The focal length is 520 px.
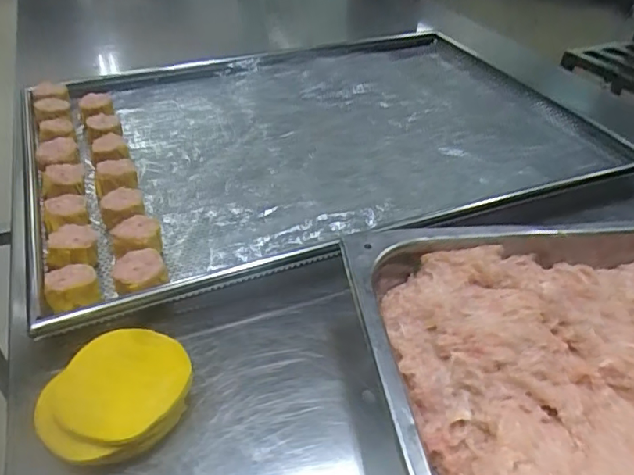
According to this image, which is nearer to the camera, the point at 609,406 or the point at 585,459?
the point at 585,459

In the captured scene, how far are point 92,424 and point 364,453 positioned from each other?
6.46 inches

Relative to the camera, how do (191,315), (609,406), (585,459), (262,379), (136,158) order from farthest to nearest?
1. (136,158)
2. (191,315)
3. (262,379)
4. (609,406)
5. (585,459)

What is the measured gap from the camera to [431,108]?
688mm

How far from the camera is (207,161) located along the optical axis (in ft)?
1.90

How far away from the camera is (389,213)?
0.49 metres

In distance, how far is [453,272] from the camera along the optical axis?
1.167 ft

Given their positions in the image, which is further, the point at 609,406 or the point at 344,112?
the point at 344,112

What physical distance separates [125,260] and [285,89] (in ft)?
1.31

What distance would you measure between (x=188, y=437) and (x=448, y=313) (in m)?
0.18

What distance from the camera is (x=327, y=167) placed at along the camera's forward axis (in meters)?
0.57

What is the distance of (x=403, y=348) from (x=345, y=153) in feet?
1.03

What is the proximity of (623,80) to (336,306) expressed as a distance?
1.53m

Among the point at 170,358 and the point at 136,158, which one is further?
the point at 136,158

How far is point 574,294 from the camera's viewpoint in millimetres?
366

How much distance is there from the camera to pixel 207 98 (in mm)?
679

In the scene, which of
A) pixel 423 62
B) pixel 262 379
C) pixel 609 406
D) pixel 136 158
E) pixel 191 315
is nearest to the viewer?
pixel 609 406

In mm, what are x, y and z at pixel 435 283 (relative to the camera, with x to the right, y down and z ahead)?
(79, 31, 352)

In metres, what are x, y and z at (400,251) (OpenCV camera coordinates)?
(0.061, 0.010, 0.380)

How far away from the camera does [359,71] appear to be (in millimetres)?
745

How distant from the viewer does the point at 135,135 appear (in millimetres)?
603

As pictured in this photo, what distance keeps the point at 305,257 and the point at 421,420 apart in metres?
0.16

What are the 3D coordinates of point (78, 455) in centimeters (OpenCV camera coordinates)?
(-13.6, 12.5, 29.5)
